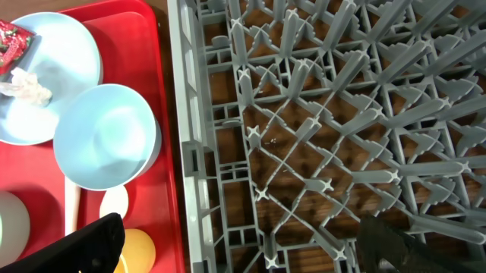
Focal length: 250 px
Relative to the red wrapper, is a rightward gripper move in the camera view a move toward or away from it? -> Away from
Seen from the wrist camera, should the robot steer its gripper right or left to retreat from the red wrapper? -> Right
